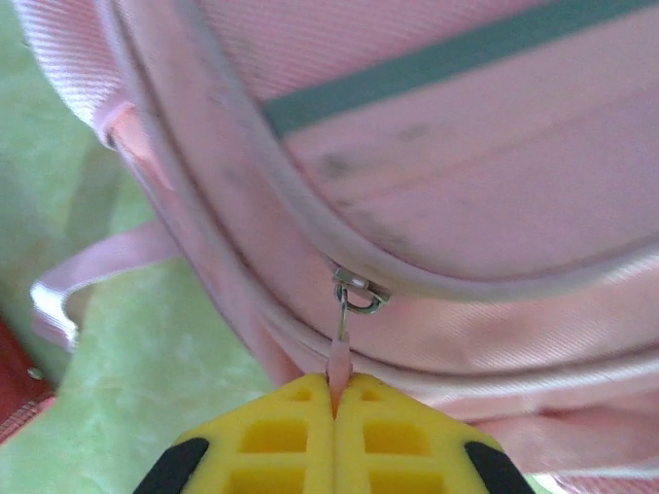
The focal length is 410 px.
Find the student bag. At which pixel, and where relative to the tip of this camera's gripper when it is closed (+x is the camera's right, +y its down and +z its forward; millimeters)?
(463, 154), offset (31, -52, 1)

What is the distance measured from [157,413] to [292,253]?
0.496ft

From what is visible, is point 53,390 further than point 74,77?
Yes

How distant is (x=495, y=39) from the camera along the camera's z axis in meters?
0.10

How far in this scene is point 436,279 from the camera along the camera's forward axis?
97mm

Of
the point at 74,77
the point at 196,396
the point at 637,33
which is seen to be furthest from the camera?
the point at 196,396

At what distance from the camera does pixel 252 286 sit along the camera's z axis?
12.4 centimetres

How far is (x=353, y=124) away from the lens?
0.318 feet

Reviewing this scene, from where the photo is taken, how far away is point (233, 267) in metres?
0.12

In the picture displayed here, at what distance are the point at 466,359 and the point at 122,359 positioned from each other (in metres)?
0.18

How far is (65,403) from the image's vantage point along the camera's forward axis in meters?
0.21

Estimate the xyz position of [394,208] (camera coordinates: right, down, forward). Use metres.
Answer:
(0.016, -0.009, 0.097)

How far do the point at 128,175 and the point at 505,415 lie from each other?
212 millimetres

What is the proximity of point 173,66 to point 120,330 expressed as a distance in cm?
15.5

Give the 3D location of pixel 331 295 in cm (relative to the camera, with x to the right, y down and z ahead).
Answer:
(0.0, 1.4, 11.6)

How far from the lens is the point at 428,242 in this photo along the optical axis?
9.7 centimetres

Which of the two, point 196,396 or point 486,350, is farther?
point 196,396

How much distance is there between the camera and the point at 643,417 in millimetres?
128
